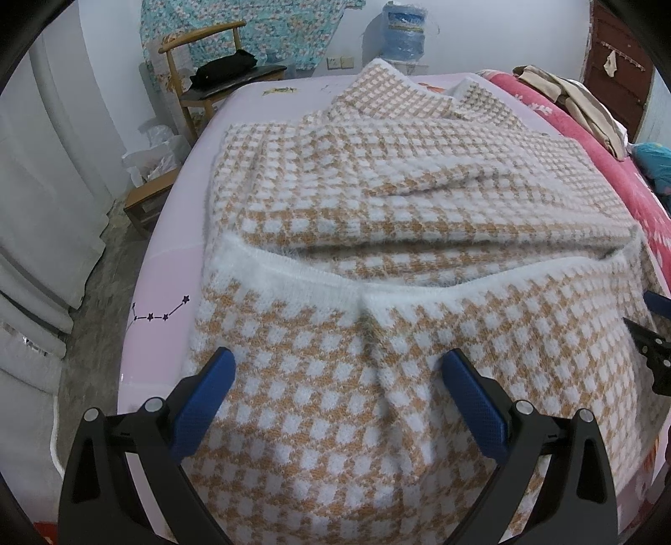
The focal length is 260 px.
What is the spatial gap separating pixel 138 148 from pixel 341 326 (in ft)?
5.141

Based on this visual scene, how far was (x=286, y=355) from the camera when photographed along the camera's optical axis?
0.108m

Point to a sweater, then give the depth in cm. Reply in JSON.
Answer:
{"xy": [378, 201], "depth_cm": 13.1}

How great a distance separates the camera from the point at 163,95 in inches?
38.89

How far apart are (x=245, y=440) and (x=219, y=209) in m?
0.133

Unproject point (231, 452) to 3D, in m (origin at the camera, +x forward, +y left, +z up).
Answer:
(0.087, 0.045, -0.073)

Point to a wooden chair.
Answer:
(173,72)

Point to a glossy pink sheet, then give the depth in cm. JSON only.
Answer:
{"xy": [168, 260], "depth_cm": 16.2}

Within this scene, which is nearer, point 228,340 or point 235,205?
point 228,340

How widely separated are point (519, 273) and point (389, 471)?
113 mm

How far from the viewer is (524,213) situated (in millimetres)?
121

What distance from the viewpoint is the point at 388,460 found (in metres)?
0.083

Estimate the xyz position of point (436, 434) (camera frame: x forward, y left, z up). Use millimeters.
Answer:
(85, -41, -61)

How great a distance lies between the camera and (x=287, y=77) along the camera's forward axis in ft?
3.827

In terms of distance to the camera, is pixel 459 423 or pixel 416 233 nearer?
pixel 459 423

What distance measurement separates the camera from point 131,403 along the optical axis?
111mm

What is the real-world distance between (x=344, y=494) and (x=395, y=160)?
0.184 m

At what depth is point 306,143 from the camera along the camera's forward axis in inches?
6.53

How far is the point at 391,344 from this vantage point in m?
0.104

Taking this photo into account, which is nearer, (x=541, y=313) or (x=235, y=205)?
(x=541, y=313)
